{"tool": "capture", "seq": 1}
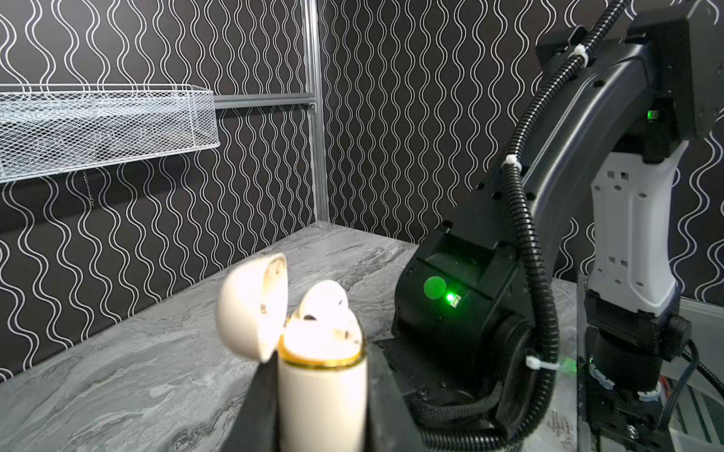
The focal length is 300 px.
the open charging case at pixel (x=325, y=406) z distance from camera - 2.7 in
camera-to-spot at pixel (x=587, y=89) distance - 9.0 in
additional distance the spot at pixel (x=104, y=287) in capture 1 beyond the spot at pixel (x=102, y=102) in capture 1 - 6.0 in
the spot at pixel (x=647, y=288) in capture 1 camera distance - 14.6 in
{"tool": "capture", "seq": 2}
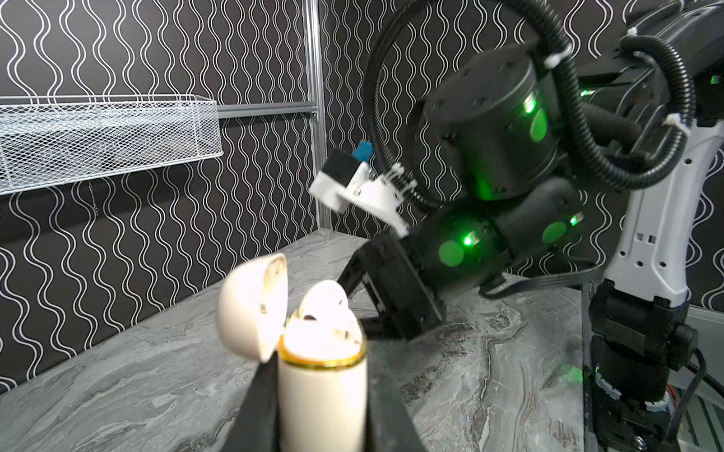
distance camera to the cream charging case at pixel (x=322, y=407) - 2.7 in
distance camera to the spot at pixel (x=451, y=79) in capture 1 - 29.0 in
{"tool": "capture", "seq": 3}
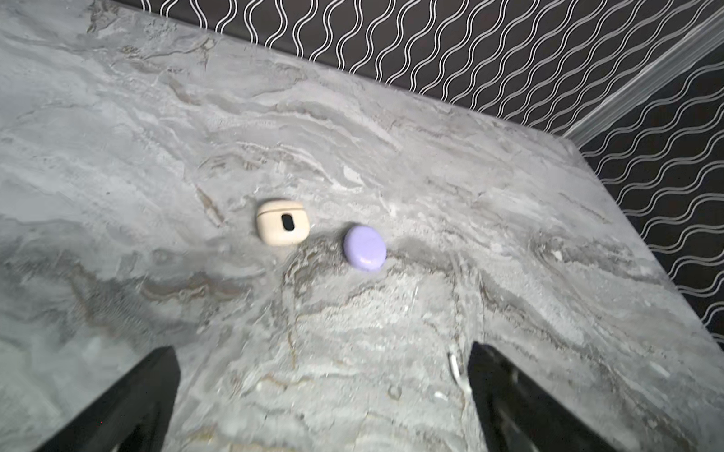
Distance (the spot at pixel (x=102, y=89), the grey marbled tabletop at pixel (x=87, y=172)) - 4.4 in
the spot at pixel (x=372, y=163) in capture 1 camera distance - 37.0 in
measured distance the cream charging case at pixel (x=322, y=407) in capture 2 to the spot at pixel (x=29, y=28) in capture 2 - 28.4 in
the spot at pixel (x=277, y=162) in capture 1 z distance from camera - 35.8 in
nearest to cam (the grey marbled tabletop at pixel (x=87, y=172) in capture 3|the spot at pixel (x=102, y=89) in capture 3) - the grey marbled tabletop at pixel (x=87, y=172) in capture 3
